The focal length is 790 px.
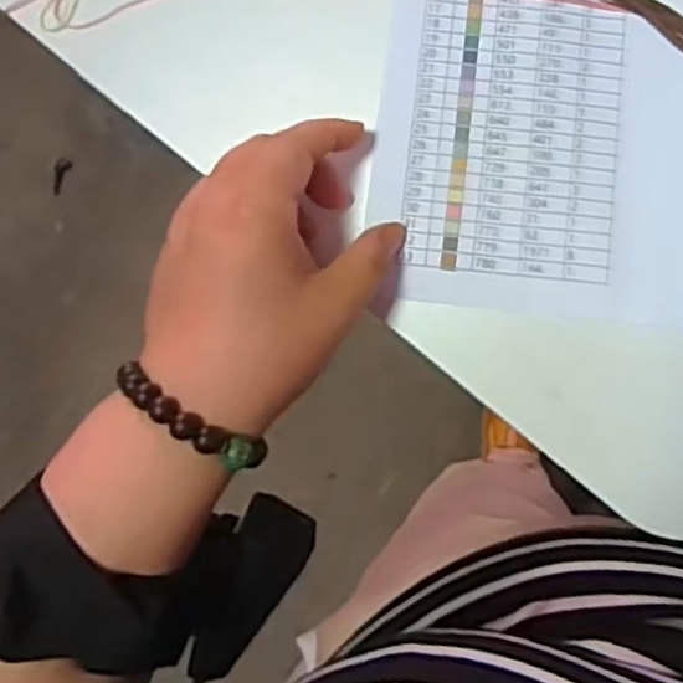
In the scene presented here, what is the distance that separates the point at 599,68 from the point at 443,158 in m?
0.088

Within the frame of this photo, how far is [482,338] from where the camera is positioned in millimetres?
374

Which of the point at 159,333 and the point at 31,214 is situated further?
the point at 31,214

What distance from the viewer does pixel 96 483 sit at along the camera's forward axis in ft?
1.081

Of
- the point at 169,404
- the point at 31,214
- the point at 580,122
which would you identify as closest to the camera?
the point at 169,404

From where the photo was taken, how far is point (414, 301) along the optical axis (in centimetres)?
37.9

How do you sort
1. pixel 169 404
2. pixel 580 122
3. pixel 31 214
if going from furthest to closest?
pixel 31 214 > pixel 580 122 > pixel 169 404

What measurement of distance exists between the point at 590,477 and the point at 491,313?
0.086m

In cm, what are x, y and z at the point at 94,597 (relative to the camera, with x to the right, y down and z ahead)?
(-8.0, 8.4, 32.7)

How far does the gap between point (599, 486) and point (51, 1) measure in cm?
35.7

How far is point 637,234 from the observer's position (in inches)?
13.94

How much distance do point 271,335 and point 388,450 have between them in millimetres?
1050

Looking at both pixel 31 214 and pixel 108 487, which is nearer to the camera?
pixel 108 487

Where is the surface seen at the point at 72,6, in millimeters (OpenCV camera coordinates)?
(-135, -170, 412)

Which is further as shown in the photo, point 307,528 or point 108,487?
point 307,528

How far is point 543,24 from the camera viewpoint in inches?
14.10

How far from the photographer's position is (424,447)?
134.4 cm

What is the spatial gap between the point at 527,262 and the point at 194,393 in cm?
15.4

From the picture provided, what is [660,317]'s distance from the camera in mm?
356

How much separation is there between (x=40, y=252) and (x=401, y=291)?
1235mm

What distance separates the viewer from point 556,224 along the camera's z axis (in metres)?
0.363

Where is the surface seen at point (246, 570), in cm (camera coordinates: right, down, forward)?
(-3.3, 8.8, 36.4)

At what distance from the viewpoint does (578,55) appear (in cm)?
35.6
